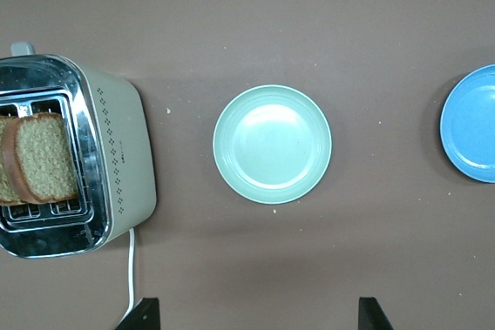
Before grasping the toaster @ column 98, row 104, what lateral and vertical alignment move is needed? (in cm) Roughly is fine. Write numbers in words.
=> twenty-two centimetres left; thirteen centimetres up
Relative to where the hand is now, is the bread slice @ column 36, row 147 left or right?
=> left
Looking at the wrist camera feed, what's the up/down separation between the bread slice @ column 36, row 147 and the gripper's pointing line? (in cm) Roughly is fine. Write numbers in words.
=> eight centimetres up
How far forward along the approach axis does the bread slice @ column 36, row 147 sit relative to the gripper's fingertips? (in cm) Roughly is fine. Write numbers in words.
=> twenty-three centimetres
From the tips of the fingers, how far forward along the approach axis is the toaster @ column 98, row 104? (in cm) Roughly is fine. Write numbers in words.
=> twenty-seven centimetres
